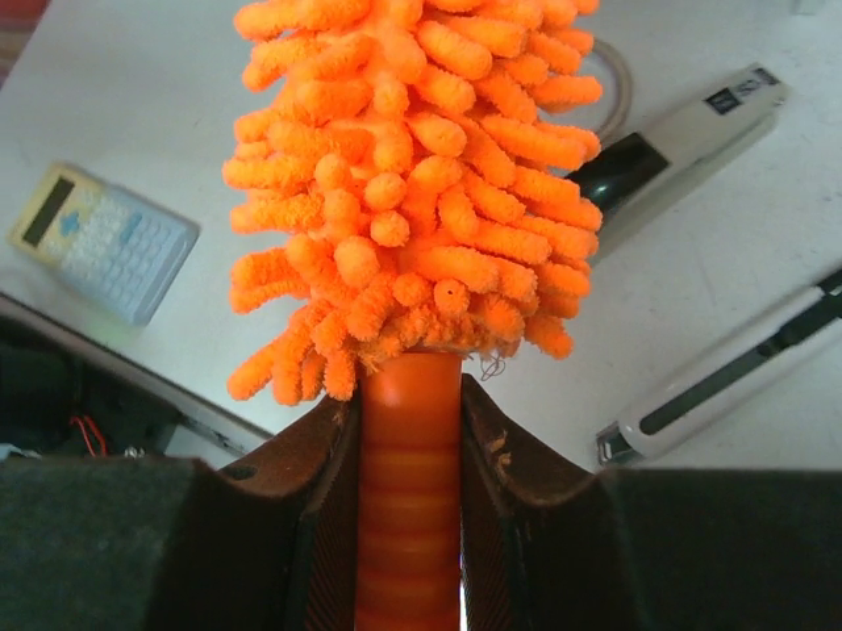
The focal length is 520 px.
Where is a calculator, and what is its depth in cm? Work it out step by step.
Pixel: (109, 243)
Edges: (73, 288), (129, 192)
Size in pixels = sqrt((129 - 73)**2 + (288 - 192)**2) = 111 px
True size ~ 8.2 cm
Depth = focal length * true size / size in pixels = 520 * 8.2 / 111 = 38.4 cm
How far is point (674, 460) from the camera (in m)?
0.263
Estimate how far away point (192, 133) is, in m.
0.410
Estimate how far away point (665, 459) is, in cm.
26.4
